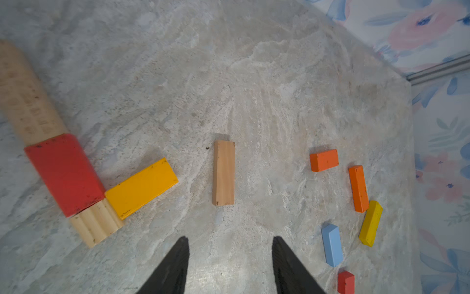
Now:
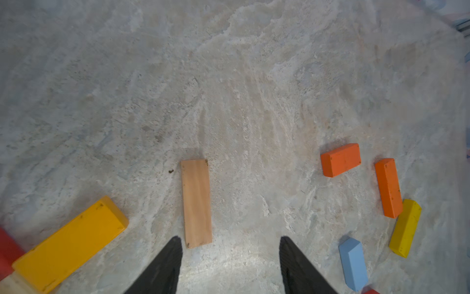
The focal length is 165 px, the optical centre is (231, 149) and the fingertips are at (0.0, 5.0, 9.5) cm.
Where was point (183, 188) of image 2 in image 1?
[217, 160]
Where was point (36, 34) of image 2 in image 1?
[133, 40]
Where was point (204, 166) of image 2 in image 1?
[232, 147]
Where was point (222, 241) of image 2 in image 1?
[238, 208]
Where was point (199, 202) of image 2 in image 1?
[227, 173]
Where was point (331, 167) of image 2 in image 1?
[318, 163]
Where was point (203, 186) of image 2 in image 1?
[230, 162]
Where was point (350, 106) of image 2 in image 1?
[331, 122]
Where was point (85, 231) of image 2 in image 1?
[152, 178]
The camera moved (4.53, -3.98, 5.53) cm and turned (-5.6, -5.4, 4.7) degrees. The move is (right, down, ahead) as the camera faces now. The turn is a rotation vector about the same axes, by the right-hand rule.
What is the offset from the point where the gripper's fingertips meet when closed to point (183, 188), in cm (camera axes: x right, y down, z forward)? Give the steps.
In image 1: (217, 160)
Lens distortion: small
Corrected for the turn = (217, 160) rotated by (5.6, 5.4, -4.7) degrees = (233, 144)
Shift in x = 233 - 183 = 50 px
Pixels from centre = 233 - 231 = 2 px
Depth = (focal length × move right - pixels from centre × move ahead) / shift = (165 × 4.53 - 2 × 5.53) / 50 = (747.45 - 11.06) / 50 = 736.39 / 50 = 14.7 cm
Right of the camera ≈ -4.3 cm
Down from the camera ≈ 3.3 cm
From the fingertips = (right, down, depth) - fingertips = (-4.3, 3.3, 14.7) - (0.0, 5.0, 9.5) = (-4.3, -1.7, 5.2) cm
Between the fingers? no
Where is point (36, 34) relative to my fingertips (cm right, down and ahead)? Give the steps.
In image 1: (133, 40)
Lens distortion: small
Corrected for the turn = (133, 40) rotated by (5.6, 5.4, -4.7) degrees = (138, 30)
Shift in x = 138 - 36 = 102 px
Pixels from centre = 138 - 231 = -93 px
Depth = (focal length × move right - pixels from centre × move ahead) / shift = (165 × 4.53 - (-93) × 5.53) / 102 = (747.45 - (-514.29)) / 102 = 1261.74 / 102 = 12.4 cm
Right of the camera ≈ -14.7 cm
Down from the camera ≈ -8.2 cm
From the fingertips = (right, down, depth) - fingertips = (-14.7, -8.2, 12.4) - (0.0, 5.0, 9.5) = (-14.7, -13.2, 2.9) cm
Between the fingers? no
